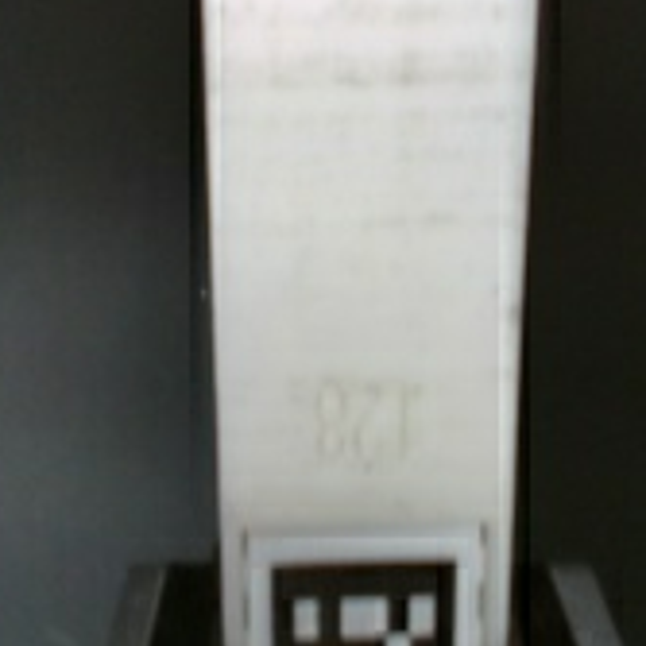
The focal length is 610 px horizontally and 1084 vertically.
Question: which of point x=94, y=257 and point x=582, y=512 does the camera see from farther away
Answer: point x=582, y=512

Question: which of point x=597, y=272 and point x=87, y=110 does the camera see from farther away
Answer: point x=597, y=272

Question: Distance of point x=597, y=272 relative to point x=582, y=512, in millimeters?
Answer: 31 mm

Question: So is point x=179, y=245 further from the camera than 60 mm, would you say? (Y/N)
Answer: Y

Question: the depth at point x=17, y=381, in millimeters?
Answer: 104 mm

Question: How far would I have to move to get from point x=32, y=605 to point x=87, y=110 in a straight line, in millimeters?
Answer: 55 mm

